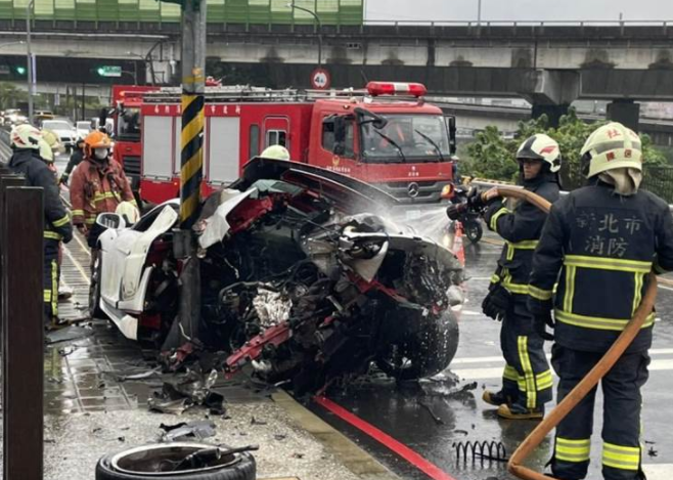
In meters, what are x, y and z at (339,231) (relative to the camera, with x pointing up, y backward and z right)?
(0.06, -7.65, 0.02)

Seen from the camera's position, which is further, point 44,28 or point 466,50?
point 44,28

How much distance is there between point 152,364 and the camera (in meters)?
9.12

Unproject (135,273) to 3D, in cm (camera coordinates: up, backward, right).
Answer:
(-29, -949, -174)

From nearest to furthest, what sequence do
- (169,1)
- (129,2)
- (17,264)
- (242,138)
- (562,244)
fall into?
(17,264) → (562,244) → (169,1) → (242,138) → (129,2)

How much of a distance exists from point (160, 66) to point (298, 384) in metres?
48.1

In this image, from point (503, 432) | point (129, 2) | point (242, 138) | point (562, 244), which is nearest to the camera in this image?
point (562, 244)

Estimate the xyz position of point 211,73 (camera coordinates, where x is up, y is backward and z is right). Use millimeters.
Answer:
(8622, -57049, -6484)

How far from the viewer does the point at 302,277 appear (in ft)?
27.6

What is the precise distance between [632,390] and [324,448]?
186 cm

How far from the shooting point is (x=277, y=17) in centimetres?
5362

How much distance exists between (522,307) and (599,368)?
1.90m

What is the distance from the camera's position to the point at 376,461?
655cm

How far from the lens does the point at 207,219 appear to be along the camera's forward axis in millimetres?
9096

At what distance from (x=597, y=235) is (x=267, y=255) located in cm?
357

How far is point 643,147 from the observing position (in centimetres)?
2721

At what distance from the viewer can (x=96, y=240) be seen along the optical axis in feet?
37.7

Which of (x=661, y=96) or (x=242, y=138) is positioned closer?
(x=242, y=138)

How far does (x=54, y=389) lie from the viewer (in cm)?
817

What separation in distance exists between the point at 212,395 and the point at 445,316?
1.93 meters

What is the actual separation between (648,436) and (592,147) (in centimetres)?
229

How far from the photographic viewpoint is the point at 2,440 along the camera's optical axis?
21.2 ft

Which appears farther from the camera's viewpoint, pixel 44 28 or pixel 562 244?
pixel 44 28
